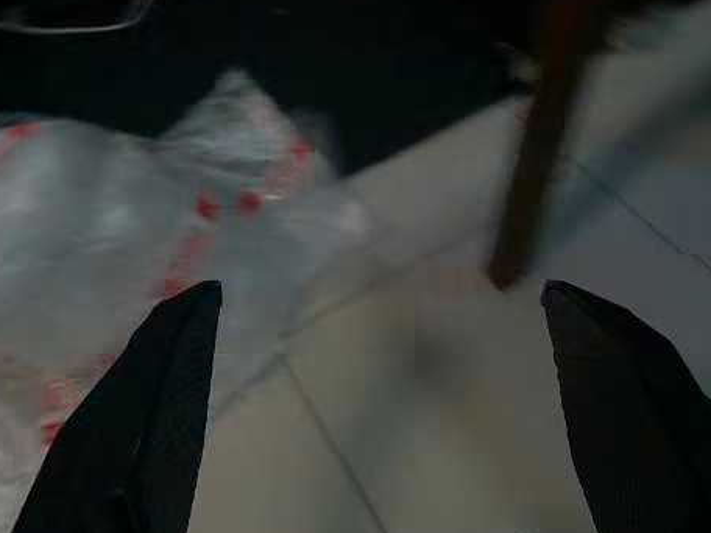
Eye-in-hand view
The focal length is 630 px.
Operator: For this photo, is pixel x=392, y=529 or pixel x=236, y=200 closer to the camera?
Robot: Pixel x=392, y=529 is closer.
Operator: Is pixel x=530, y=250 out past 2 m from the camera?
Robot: No
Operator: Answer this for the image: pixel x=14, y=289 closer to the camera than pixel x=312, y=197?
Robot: Yes
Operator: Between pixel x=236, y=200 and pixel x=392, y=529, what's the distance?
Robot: Looks like 0.467 m.
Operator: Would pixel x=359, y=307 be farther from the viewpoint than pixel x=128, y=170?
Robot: Yes
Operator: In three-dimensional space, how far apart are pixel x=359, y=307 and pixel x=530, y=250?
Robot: Somewhere around 0.236 m.
